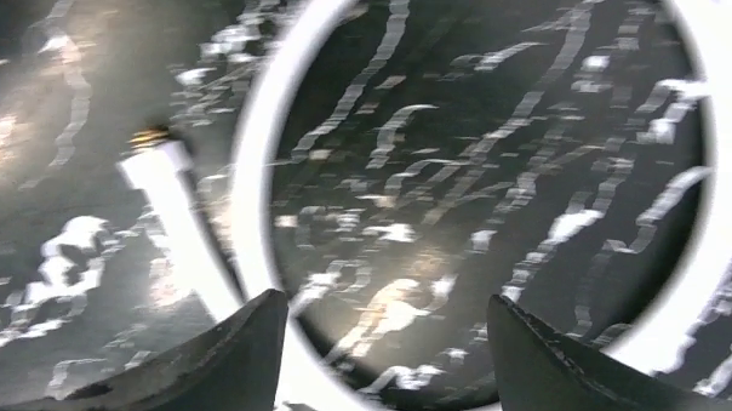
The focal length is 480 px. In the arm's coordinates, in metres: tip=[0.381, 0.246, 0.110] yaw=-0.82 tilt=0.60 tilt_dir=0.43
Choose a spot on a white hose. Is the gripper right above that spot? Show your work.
White hose: pixel (719, 29)
Where the gripper would land: (347, 218)
Gap right in the picture ≈ 0.196 m
Gap up in the picture ≈ 0.090 m
Picture right, in the arm's axes = (cos(yaw), sin(yaw)) = (cos(-0.82), sin(-0.82)) = (0.682, -0.731)
Picture up, in the arm's axes = (-sin(yaw), cos(yaw)) = (0.731, 0.682)
Move = gap right * picture right + gap up * picture up = 0.196 * (0.682, -0.731) + 0.090 * (0.731, 0.682) = (0.199, -0.082) m
Goal = tip + move = (0.381, 0.246) + (0.199, -0.082) = (0.580, 0.164) m
Length of the move = sqrt(0.199^2 + (-0.082)^2) = 0.215 m
Lined up (within 0.02 m)? 0.215 >= 0.02, so no
